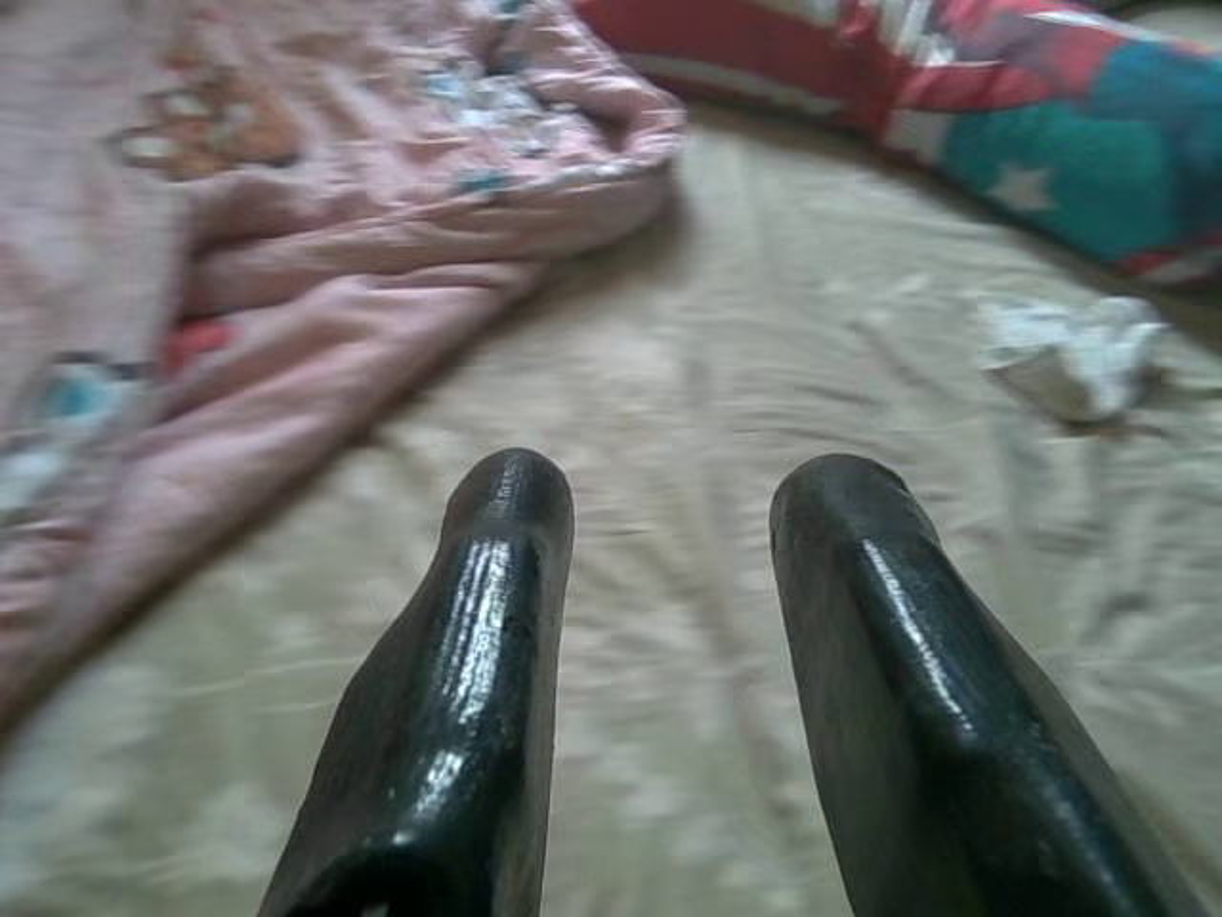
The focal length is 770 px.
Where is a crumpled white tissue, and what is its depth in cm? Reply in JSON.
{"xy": [1074, 356], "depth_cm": 63.4}
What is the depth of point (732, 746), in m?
0.376
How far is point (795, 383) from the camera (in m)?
0.593
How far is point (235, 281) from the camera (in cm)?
51.6
